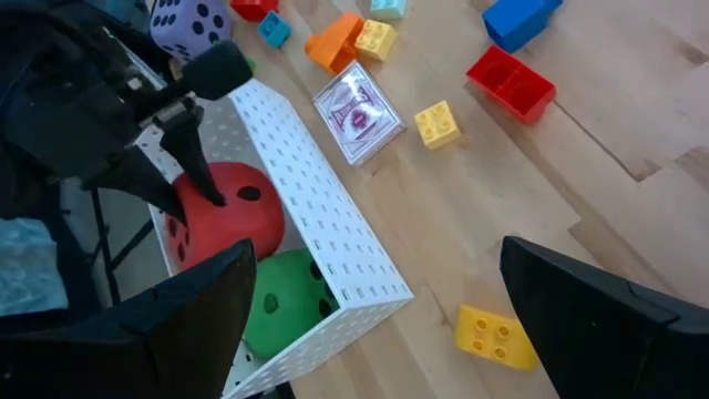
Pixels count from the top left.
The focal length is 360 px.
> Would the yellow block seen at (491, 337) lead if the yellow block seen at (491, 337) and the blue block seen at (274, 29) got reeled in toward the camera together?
Yes
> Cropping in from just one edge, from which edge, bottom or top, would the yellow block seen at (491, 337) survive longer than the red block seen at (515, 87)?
Top
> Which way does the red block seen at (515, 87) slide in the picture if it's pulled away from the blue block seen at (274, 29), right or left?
Right
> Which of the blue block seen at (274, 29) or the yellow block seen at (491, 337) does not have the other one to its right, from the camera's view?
The yellow block
